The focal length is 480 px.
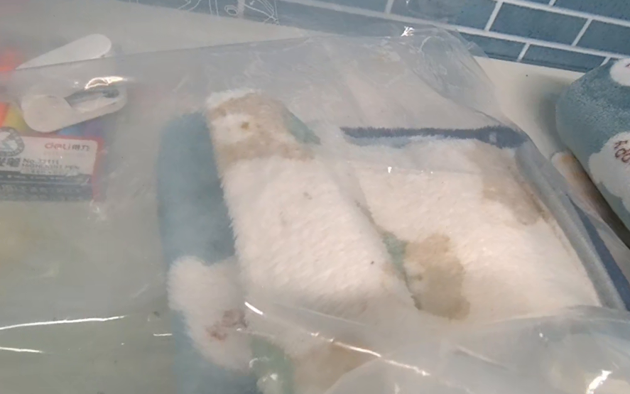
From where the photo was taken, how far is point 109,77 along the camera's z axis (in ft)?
1.21

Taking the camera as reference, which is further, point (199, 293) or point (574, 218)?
point (574, 218)

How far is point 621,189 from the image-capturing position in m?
0.35

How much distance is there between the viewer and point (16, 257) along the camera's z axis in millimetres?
281

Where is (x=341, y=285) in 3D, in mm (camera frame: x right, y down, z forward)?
(12, 33, 184)

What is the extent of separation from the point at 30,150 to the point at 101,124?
0.143ft

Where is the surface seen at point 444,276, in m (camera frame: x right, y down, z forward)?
(0.062, 0.036, 0.217)

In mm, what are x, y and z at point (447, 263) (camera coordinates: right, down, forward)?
(64, 31, 221)

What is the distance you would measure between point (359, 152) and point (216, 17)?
25.6 centimetres

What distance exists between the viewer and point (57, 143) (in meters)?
0.32

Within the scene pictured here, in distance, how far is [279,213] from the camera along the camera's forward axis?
0.20 metres

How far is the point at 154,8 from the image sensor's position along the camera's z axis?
1.423 ft

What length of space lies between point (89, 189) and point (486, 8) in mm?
424

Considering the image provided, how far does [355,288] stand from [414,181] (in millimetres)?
86

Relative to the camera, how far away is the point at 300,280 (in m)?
0.18

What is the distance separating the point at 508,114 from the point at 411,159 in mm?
243

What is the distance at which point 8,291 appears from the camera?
27.1cm

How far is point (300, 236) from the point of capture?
196 mm

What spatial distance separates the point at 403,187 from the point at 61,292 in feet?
0.63
